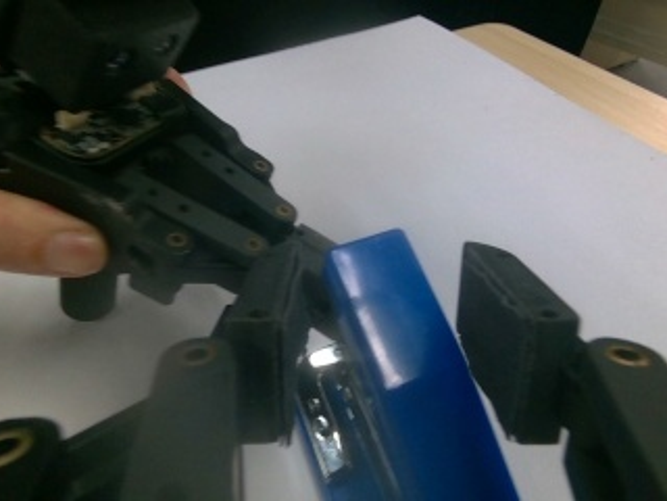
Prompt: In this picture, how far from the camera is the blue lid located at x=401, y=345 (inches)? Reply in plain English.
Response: That's 4.1 inches.

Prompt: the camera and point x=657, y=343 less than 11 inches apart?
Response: Yes

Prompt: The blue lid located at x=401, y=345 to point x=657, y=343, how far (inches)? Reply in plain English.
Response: Approximately 5.8 inches.

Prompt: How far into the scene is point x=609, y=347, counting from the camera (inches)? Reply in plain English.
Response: About 2.7 inches from the camera.

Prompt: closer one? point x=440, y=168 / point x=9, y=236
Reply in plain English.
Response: Looks like point x=9, y=236.

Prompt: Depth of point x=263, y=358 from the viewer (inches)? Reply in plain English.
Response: Estimated at 2.9 inches.

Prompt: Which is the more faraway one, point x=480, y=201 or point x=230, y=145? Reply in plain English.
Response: I'd go with point x=480, y=201.

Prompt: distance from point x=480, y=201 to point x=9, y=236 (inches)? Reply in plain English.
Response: Best guess: 8.6 inches.

